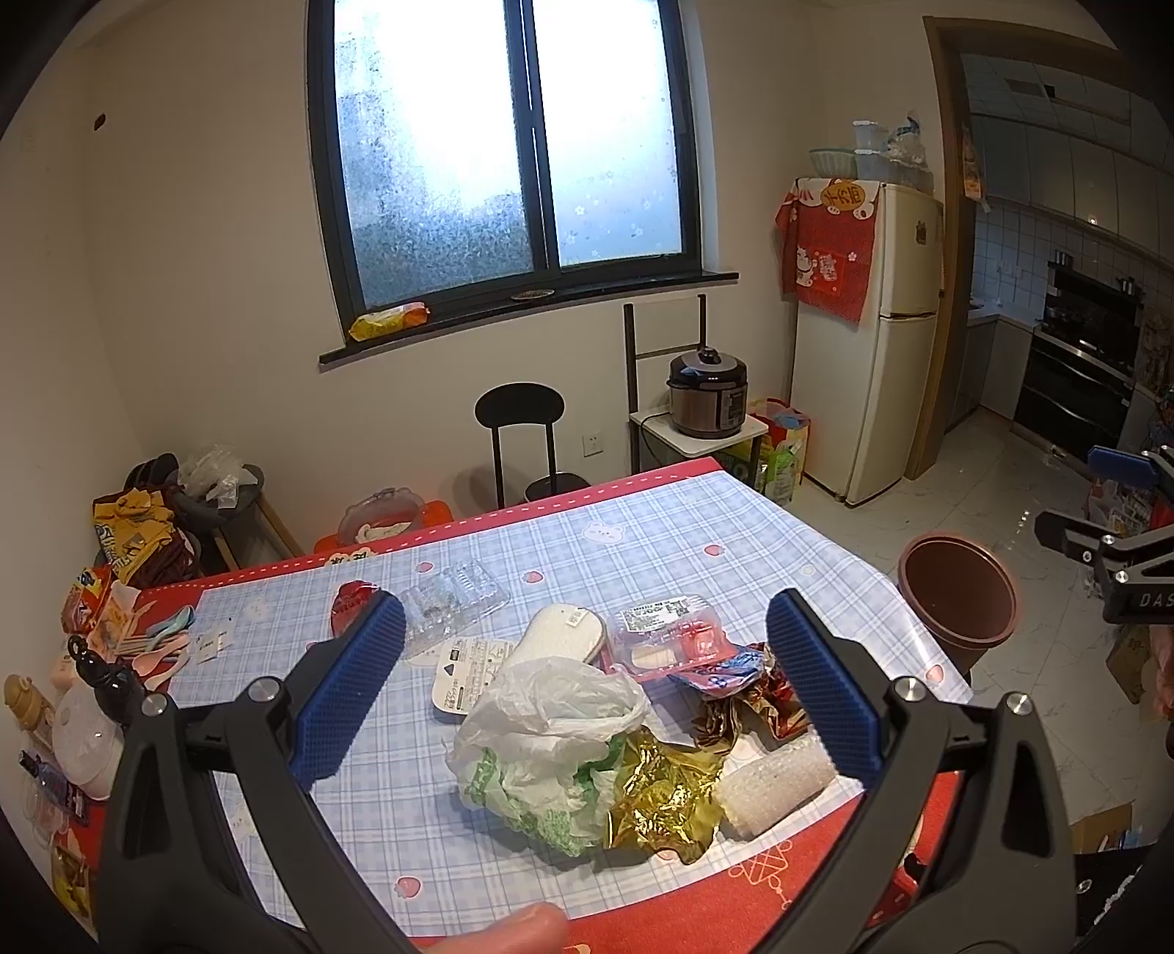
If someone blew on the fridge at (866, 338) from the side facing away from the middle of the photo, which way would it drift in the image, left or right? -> Left.
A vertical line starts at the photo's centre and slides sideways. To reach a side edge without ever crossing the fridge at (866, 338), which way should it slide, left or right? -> Left.
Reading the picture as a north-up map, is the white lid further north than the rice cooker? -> No.
